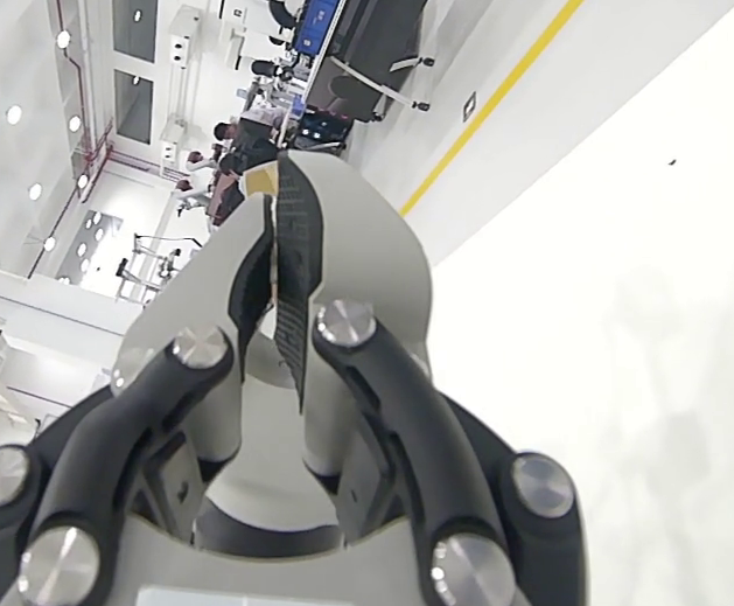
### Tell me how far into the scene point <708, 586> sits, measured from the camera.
Roughly 12.6 inches.

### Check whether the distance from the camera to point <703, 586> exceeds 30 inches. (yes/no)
No.

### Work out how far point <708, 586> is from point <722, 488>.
Roughly 1.8 inches.

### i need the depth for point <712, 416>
Roughly 13.4 inches.

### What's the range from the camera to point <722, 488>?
Roughly 12.9 inches.

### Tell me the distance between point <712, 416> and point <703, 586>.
Roughly 3.2 inches.

